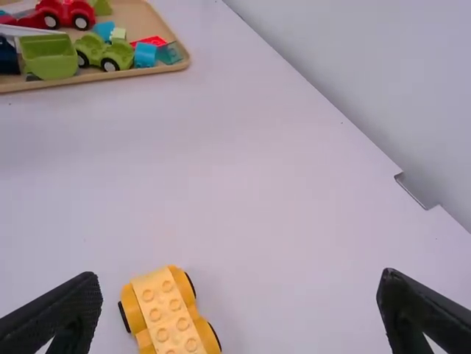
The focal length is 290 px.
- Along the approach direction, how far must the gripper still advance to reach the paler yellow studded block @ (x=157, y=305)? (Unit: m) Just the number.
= 0.088
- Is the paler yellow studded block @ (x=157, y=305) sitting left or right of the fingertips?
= left
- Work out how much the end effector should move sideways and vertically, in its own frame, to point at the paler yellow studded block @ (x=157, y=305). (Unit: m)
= left: 0.062 and down: 0.112
